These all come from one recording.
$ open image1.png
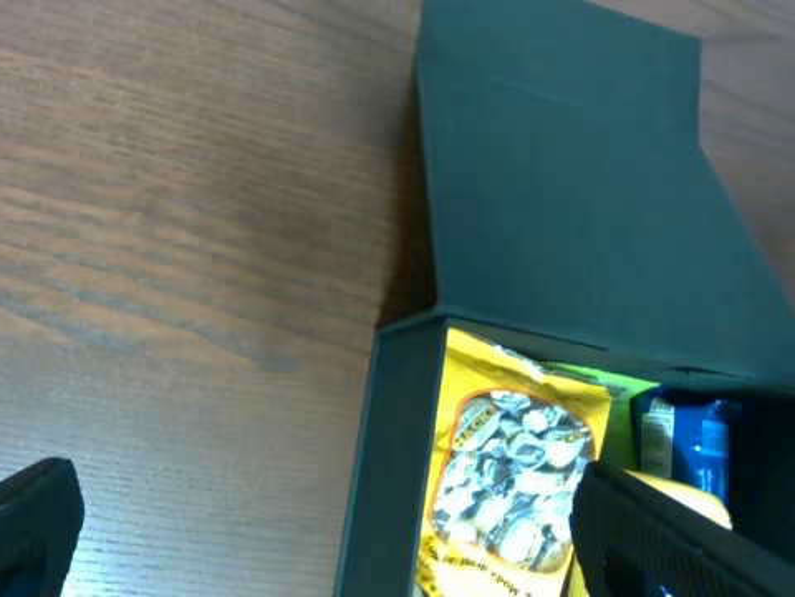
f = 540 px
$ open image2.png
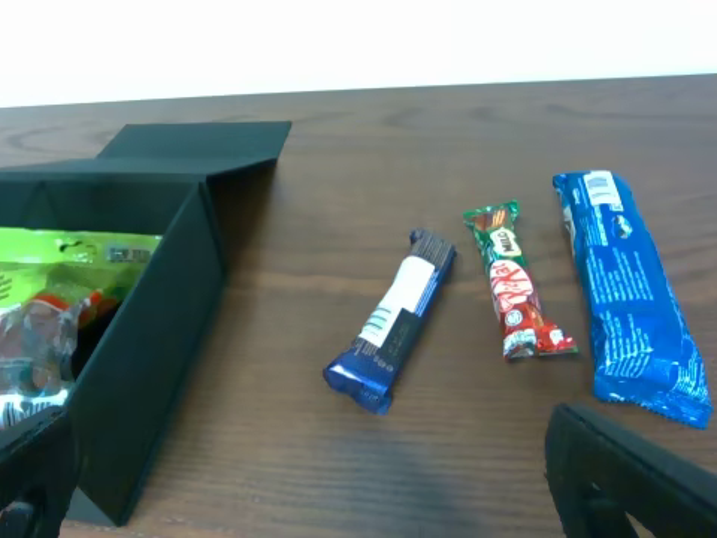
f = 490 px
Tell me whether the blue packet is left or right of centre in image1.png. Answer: right
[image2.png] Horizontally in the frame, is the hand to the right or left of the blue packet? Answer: left
